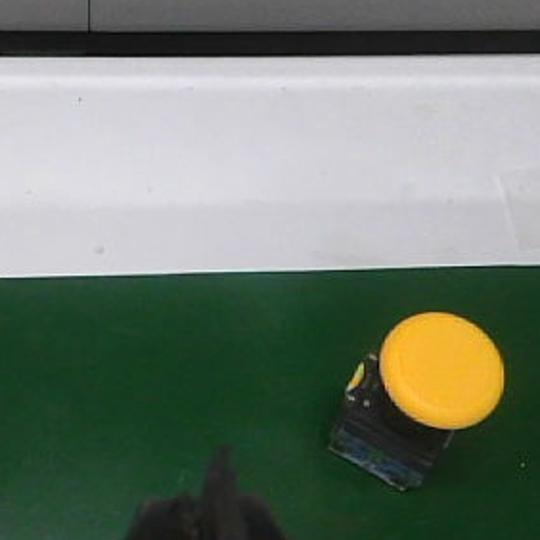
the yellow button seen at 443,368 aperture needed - 0.038 m
